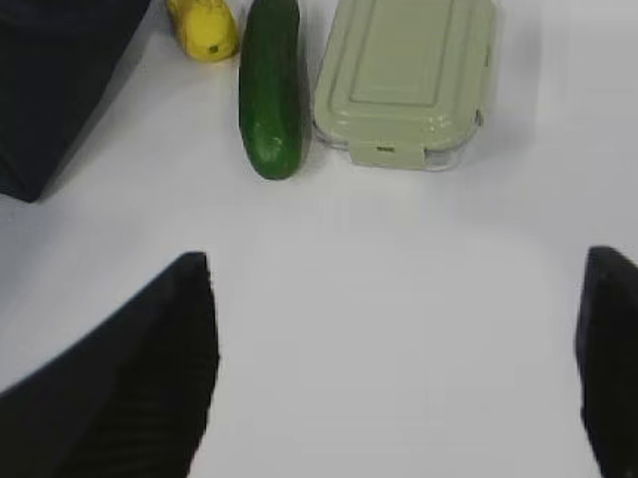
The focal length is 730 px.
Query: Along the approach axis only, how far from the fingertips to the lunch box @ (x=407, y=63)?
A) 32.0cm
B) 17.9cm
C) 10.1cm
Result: A)
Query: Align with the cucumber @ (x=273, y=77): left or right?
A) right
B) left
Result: B)
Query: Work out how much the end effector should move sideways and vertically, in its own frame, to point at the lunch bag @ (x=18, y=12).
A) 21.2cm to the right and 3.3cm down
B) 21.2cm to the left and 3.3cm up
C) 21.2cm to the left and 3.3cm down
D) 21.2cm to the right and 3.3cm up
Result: C)
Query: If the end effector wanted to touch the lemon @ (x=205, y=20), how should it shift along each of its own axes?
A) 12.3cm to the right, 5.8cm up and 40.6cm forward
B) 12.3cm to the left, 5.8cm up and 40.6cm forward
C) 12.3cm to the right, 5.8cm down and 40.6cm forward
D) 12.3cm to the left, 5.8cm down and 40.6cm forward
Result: D)
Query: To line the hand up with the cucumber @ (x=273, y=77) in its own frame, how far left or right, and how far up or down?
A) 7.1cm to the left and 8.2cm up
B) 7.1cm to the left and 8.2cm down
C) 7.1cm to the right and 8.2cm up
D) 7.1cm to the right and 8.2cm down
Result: B)
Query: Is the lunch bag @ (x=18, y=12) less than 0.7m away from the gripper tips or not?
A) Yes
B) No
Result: A)
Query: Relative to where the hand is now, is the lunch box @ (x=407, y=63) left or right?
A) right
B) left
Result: A)
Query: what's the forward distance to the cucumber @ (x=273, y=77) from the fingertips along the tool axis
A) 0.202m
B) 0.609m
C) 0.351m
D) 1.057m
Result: C)
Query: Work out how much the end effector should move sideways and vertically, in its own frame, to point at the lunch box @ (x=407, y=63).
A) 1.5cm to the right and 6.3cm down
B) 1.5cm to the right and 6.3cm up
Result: A)
